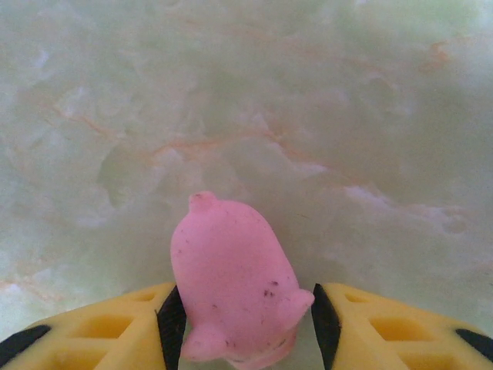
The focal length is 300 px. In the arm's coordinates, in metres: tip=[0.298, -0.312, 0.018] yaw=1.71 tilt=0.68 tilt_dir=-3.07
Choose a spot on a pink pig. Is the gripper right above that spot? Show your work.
Pink pig: pixel (245, 304)
Where the gripper would land: (249, 279)
Offset right in the picture ≈ -0.003 m
Offset up in the picture ≈ -0.005 m
Picture right, in the arm's axes = (cos(yaw), sin(yaw)) = (cos(1.71), sin(1.71)) = (-0.139, 0.990)
Picture up, in the arm's axes = (-sin(yaw), cos(yaw)) = (-0.990, -0.139)
Move = offset right × picture right + offset up × picture up = -0.003 × (-0.139, 0.990) + (-0.005) × (-0.990, -0.139) = (0.005, -0.002) m
Goal = tip + move = (0.298, -0.312) + (0.005, -0.002) = (0.303, -0.314) m
Distance to move = √(0.005² + (-0.002)²) = 0.005 m
Lined up (within 0.02 m)? 0.005 < 0.02, so yes
